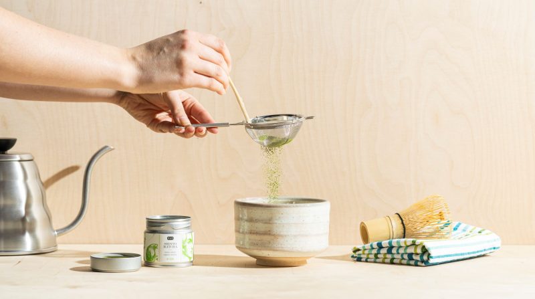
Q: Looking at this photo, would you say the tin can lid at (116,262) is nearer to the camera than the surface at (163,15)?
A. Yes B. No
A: A
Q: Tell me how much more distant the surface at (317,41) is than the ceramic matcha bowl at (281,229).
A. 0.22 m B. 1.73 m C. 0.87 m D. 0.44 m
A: A
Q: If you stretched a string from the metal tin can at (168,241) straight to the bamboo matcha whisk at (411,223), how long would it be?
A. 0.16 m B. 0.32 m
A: B
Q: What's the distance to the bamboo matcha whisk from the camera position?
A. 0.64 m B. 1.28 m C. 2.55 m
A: B
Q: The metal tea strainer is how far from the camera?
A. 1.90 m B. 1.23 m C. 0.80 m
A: B
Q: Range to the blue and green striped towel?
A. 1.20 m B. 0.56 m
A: A
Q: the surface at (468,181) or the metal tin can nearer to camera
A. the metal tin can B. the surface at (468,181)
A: A
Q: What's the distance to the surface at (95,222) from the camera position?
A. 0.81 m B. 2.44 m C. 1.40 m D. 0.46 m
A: C
